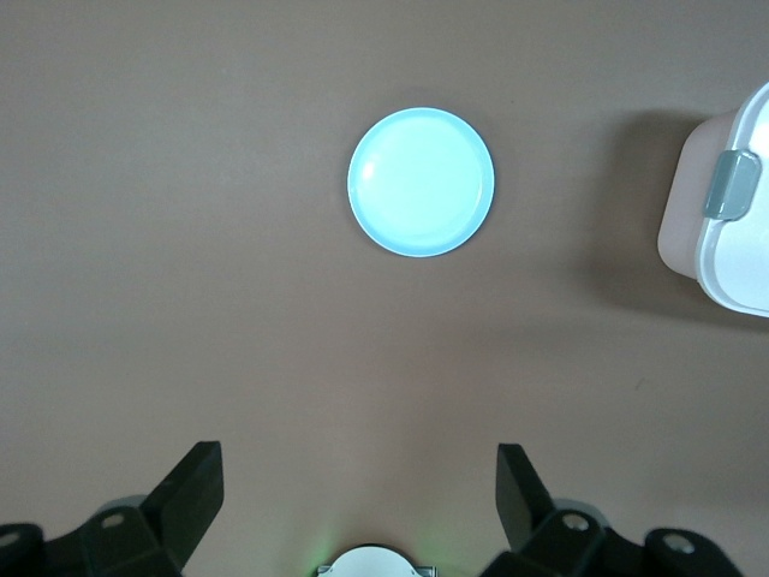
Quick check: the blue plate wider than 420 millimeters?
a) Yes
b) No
b
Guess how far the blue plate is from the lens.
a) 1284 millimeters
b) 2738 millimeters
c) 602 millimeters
c
